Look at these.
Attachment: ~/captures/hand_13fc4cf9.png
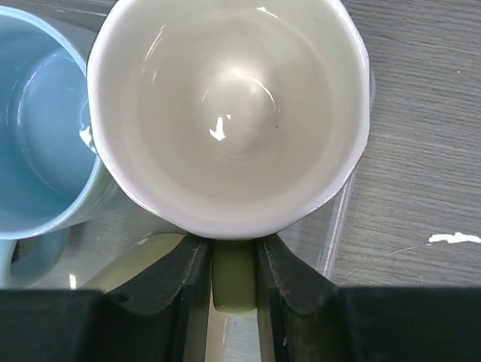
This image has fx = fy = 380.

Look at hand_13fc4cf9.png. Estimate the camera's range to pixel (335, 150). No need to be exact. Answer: ~13 cm
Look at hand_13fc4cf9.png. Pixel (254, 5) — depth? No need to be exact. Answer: ~13 cm
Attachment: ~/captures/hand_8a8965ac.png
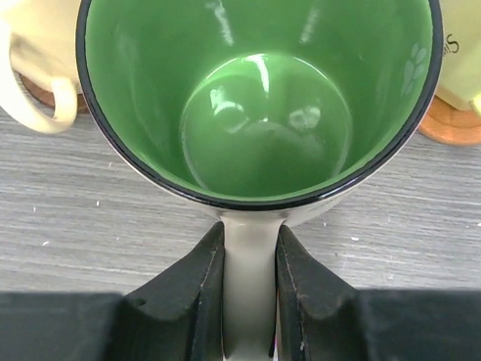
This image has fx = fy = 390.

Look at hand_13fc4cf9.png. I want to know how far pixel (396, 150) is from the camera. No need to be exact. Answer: ~22 cm
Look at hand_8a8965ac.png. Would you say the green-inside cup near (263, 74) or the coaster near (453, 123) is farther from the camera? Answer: The coaster
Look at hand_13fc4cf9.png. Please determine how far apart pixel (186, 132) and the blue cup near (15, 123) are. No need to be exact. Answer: ~13 cm
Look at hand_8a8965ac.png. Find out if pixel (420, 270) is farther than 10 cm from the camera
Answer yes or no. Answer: Yes
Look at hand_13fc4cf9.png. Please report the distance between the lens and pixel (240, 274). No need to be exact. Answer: ~12 cm
